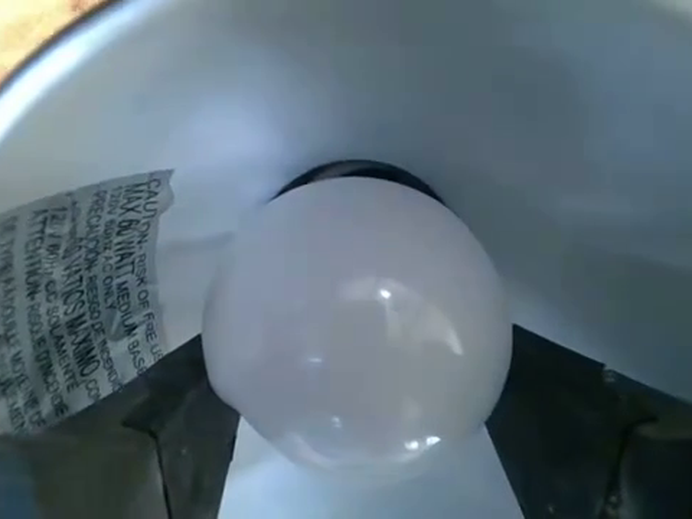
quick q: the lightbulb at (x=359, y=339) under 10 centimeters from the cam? Yes.
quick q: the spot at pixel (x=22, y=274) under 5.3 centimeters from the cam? No.
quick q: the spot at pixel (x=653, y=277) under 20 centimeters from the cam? Yes.
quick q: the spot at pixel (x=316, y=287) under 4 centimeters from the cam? No.
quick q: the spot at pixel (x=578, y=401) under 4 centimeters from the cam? No.
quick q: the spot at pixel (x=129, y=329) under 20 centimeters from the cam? Yes.
